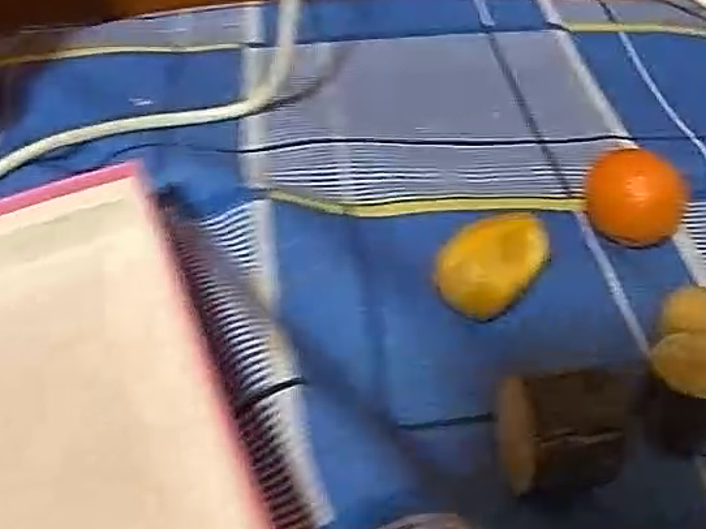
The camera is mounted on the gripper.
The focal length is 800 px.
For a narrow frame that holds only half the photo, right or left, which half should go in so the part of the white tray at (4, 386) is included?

left

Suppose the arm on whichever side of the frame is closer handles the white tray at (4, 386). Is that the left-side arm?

yes

